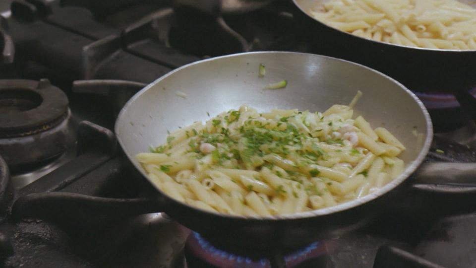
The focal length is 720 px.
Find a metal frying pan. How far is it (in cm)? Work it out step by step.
Position in the image: (298, 94)
Endpoints: (117, 131), (430, 129)
Size in pixels = √((430 - 117)² + (131 - 129)²) = 313 px
Actual size ≈ 31.0 cm
Distance = focal length · actual size / size in pixels = 720 · 31.0 / 313 = 71.3 cm
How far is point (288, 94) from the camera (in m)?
0.766
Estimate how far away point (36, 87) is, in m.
0.774
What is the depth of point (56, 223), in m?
0.609
